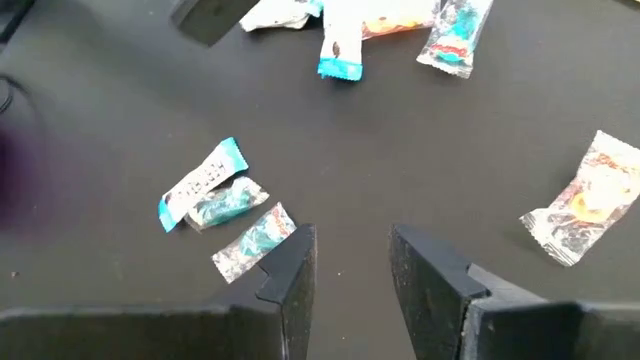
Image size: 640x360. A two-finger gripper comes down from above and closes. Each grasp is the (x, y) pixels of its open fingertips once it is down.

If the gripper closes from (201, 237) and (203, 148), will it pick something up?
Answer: Yes

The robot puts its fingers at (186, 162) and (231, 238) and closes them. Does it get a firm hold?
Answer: Yes

